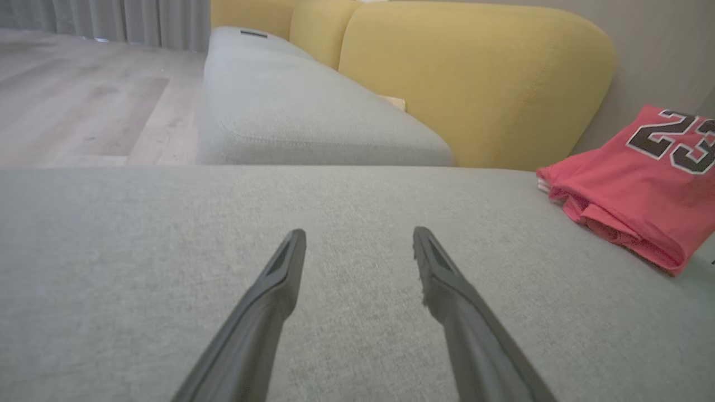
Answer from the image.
[INFO] the yellow backrest at (x=475, y=84) distance to camera (inches): 26.6
[INFO] the garment at (x=631, y=184) or point (x=438, y=308) farther away: garment at (x=631, y=184)
[INFO] measured depth of point (x=353, y=87) (inches): 34.5
[INFO] camera distance difference point (x=595, y=174) vs point (x=172, y=204) (inches): 5.5
[INFO] lens-to-point (x=74, y=109) distance (inches): 44.3
